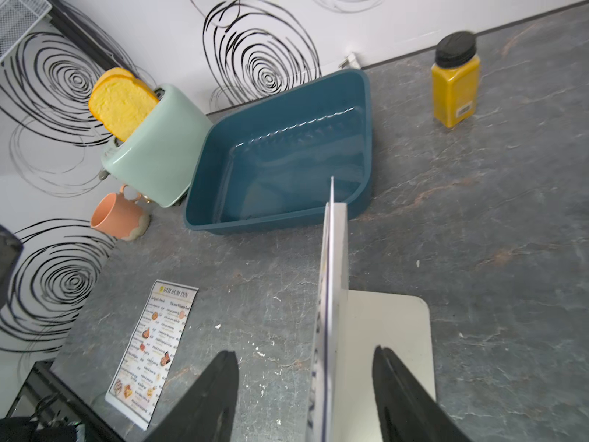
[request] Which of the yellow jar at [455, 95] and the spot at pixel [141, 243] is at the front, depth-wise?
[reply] The yellow jar at [455, 95].
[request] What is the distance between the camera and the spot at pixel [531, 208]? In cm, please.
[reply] 26.9 cm.
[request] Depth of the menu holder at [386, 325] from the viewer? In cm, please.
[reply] 28.6 cm.
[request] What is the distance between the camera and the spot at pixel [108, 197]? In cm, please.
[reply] 63.2 cm.
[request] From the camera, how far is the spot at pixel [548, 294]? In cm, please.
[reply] 23.3 cm.
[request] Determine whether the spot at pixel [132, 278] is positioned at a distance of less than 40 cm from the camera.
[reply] Nope.
